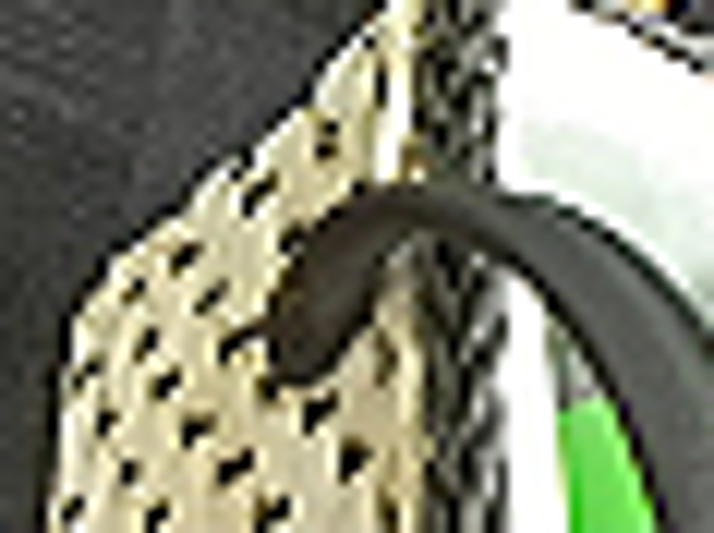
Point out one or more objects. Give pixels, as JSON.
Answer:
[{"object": "basket", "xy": [284, 526]}]

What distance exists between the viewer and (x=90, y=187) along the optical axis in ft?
2.832

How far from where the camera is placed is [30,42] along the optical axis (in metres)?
0.867

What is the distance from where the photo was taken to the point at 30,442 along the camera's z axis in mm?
777

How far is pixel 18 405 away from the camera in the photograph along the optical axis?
780mm

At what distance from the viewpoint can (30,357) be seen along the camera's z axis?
0.795 metres

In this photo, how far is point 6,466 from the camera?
2.507 ft

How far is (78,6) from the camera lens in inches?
35.48
